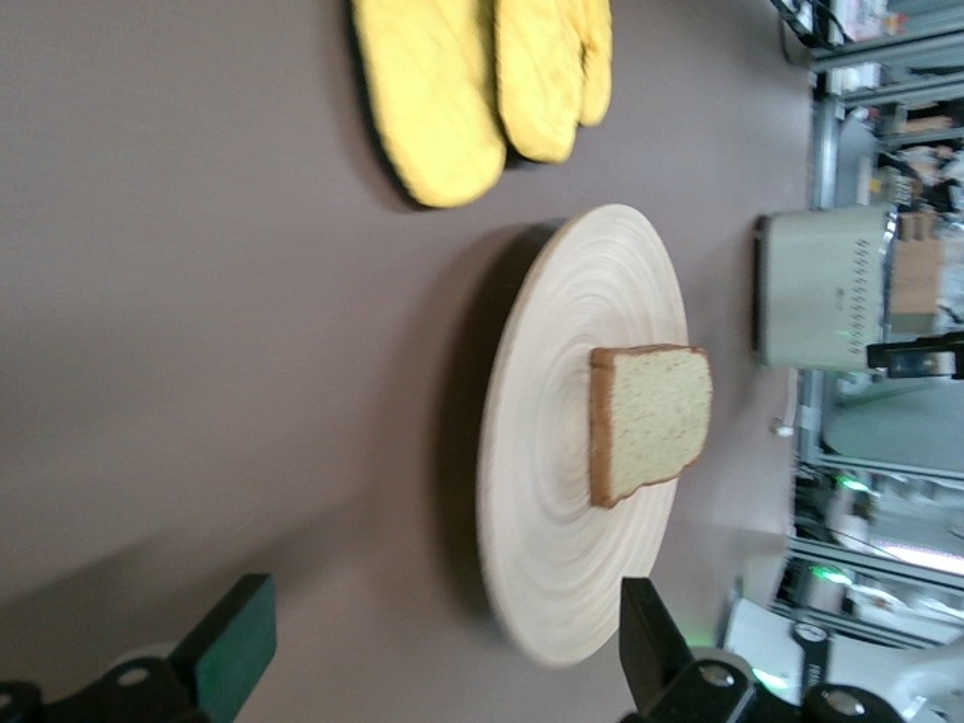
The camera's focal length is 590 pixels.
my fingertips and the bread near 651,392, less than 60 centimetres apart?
yes

